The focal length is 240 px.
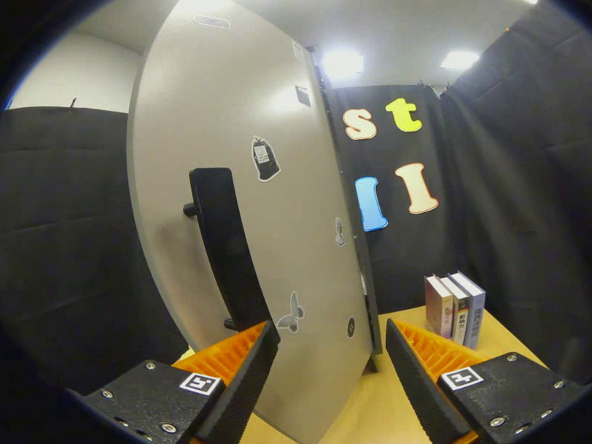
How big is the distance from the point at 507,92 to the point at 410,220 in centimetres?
93.7

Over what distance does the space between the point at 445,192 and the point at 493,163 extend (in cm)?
36.3

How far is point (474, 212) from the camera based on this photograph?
968 mm

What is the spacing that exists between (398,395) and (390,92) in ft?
5.815

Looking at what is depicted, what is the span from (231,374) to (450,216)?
134.6cm

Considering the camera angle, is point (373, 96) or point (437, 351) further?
point (373, 96)

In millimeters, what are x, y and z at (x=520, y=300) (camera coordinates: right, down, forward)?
(901, 380, 597)

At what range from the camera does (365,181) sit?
4.114 ft

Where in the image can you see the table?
(370, 419)

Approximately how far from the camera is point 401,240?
3.817 ft

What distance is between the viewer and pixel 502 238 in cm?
76.8

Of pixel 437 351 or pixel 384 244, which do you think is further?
pixel 384 244

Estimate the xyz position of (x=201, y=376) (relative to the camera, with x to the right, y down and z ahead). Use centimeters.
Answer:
(-4.1, 7.0, 7.1)

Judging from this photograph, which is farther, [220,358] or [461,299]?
[461,299]

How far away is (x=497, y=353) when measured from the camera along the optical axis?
0.355 meters

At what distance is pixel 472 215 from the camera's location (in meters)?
0.986

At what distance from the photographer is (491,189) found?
33.30 inches

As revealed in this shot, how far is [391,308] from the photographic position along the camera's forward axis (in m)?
1.120
